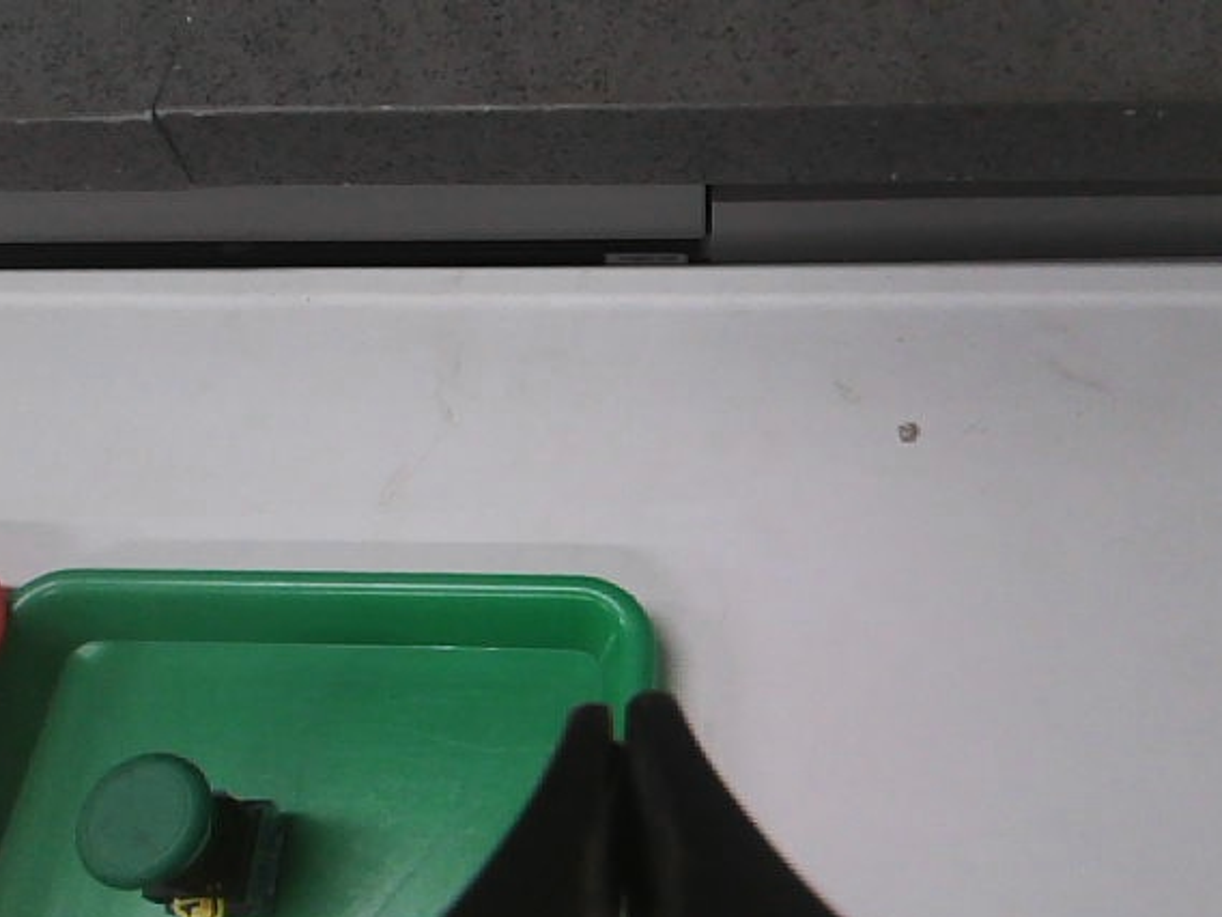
Measured across, the green button near (143, 827) comes to 4 cm.
